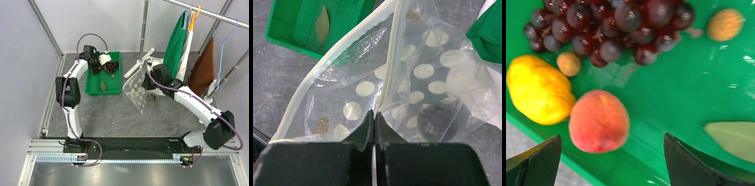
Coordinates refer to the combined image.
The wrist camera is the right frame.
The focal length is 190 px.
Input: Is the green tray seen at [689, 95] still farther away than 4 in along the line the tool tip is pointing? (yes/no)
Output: no
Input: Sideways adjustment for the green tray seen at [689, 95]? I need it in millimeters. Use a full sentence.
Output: The TCP must translate sideways to align with the green tray seen at [689, 95], by 79 mm right.
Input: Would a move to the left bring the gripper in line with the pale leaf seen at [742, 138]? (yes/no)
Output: no
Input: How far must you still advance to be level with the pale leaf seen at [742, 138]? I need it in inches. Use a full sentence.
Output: Moving straight along its axis, the tool tip reaches the level of the pale leaf seen at [742, 138] after 0.7 in.
